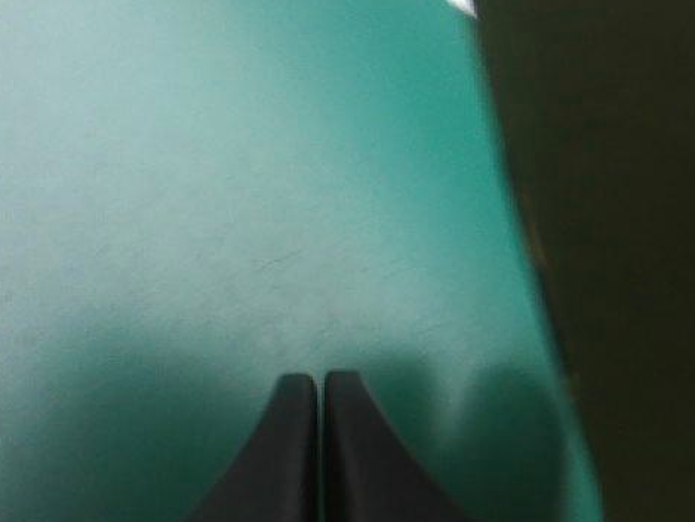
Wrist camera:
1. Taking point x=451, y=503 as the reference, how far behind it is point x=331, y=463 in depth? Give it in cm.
Estimated 2.1 centimeters.
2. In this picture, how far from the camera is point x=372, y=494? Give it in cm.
8.2 centimeters or so.
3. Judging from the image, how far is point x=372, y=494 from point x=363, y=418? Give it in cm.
About 1.8 centimeters.
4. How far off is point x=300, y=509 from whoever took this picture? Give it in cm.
8.0 centimeters from the camera.
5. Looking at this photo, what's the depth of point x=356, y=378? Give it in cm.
Roughly 11.4 centimeters.
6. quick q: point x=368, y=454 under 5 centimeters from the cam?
no
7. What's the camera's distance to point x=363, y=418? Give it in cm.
It's about 9.9 centimeters away.
